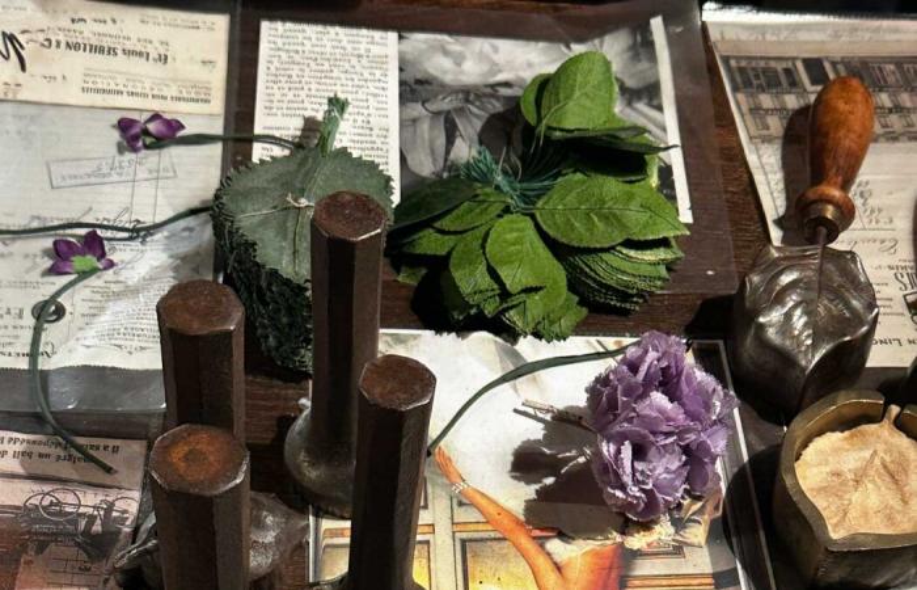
**Question:** At what distance from the camera does the bunch of green fabric leaves near (545, 216) appear?
**Answer:** That's 103.3 cm.

**Question:** Does the bunch of green fabric leaves near (545, 216) fit in 10 cm of space side to side?
**Answer:** Nope

**Question:** Teleop here, how wide is the tool shaft near (203, 355) so I can set the jaws?
**Answer:** Just about 3.6 cm.

**Question:** Is it the tool shaft near (203, 355) or the stem wire near (519, 375) that's farther from the camera?
**Answer:** The stem wire.

